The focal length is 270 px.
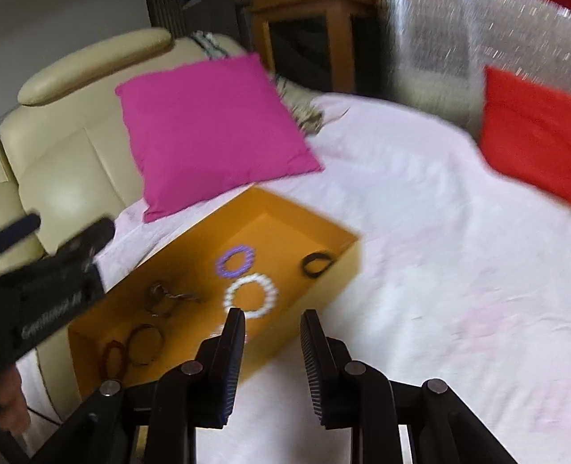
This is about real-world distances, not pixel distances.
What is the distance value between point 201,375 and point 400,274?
12.12 inches

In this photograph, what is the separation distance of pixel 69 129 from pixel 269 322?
0.670m

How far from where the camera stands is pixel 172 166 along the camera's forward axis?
47.8 centimetres

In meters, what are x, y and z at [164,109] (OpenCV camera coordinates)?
(-0.245, -0.256, 0.485)

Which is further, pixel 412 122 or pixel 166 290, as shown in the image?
pixel 412 122

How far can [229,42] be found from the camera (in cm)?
85.3

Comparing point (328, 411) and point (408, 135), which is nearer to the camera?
point (328, 411)

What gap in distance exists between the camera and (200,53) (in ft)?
2.469

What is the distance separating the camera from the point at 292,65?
3.032 ft

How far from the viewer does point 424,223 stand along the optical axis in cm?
39.8

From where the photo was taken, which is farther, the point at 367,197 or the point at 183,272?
the point at 367,197

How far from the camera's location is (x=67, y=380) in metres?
0.263

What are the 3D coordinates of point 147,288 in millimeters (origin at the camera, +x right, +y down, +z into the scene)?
(-193, 79, 343)

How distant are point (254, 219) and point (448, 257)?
30.1cm

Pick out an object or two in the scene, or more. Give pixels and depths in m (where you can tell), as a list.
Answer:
- orange box [336, 238]: 0.326 m
- red cushion [532, 136]
- magenta cushion [212, 131]: 0.501 m

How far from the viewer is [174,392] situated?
0.061 metres

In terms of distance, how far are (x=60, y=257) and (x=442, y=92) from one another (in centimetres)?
111.0

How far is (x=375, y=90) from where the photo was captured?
0.923m
